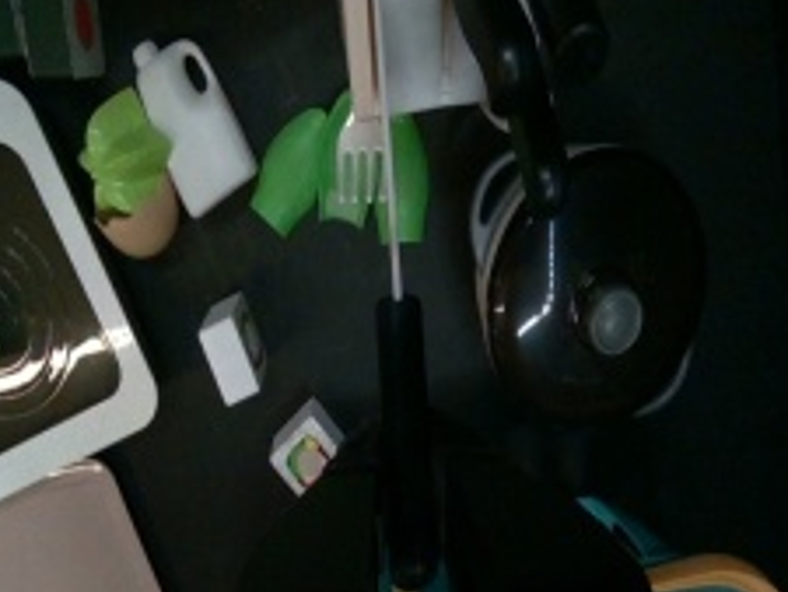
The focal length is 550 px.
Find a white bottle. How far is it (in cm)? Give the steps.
Pixel: (211, 159)
Endpoints: (165, 132), (230, 106)
Span in pixels = √((230 - 165)² + (132 - 106)²) = 70 px
Real span ≈ 3.4 cm
Depth = focal length · real span / span in pixels = 550 · 3.4 / 70 = 26.7 cm
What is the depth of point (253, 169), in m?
0.288
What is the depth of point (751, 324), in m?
0.345
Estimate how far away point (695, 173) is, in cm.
31.8
